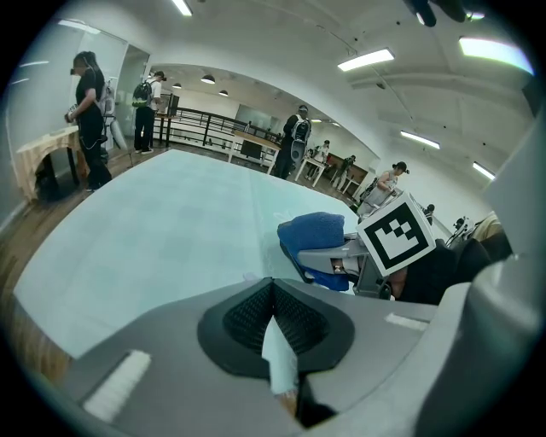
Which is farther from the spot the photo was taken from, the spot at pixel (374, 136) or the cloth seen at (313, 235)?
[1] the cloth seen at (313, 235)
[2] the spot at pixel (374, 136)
[2]

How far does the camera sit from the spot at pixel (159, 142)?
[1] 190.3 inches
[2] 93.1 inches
[2]

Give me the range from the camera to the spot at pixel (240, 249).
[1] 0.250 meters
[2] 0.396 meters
[1]

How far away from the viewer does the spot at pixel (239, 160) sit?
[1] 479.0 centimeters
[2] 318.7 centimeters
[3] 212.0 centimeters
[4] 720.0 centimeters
[2]

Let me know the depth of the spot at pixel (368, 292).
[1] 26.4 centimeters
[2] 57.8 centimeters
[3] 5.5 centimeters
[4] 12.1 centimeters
[4]

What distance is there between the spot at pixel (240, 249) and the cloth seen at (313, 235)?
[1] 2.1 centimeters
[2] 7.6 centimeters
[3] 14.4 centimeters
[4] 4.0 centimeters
[3]

